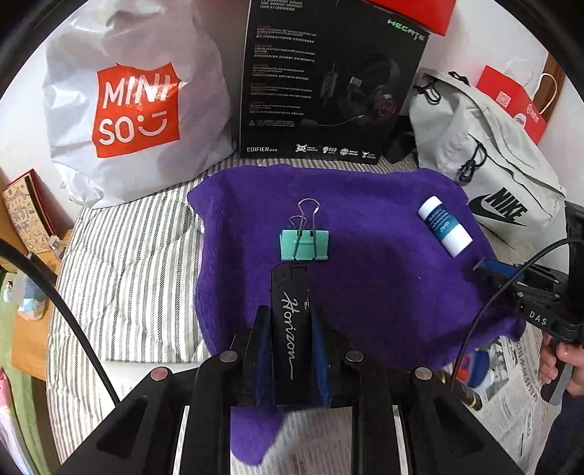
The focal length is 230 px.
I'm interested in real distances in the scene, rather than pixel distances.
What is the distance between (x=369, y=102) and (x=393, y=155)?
135 mm

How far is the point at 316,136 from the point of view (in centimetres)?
28.0

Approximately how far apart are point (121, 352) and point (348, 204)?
0.271 metres

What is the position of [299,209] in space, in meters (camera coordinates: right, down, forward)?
(0.007, -0.030, 0.238)

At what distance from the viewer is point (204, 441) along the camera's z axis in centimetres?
3.5

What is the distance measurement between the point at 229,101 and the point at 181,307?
219 millimetres

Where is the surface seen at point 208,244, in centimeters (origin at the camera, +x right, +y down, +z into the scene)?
(-6.4, 0.4, 16.6)

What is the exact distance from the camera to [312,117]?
255mm

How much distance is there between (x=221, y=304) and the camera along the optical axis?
5.62 inches

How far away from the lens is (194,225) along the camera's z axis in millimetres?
218

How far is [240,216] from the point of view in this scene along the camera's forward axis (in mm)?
211

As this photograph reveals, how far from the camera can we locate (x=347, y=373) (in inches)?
2.69

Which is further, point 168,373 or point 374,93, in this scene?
point 374,93

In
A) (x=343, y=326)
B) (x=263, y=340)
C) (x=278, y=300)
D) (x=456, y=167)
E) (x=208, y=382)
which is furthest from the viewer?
(x=456, y=167)

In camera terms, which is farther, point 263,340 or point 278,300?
point 278,300

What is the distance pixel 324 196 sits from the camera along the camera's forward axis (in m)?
0.245

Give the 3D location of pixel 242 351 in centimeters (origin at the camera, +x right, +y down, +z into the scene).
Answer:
(-1.9, 4.3, 7.8)

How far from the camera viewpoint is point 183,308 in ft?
0.546

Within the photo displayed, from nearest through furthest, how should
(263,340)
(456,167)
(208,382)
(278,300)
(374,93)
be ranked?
1. (208,382)
2. (263,340)
3. (278,300)
4. (374,93)
5. (456,167)

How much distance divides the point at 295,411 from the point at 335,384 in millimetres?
103

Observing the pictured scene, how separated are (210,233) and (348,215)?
147 millimetres

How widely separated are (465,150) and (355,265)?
0.241 meters

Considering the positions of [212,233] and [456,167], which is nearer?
[212,233]
